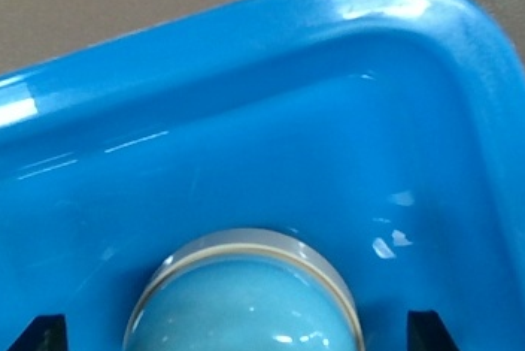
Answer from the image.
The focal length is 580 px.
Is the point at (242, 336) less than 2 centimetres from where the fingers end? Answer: no
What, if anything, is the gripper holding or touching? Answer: The gripper doesn't appear to be holding or touching anything.
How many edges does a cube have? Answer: Twelve edges
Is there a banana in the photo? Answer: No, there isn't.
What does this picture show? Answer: A round light-blue object with a pale rim sits in a shiny blue tray, with two dark gripper tips at the bottom edge.
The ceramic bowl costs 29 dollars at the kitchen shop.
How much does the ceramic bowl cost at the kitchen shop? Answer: The ceramic bowl costs 29 dollars.
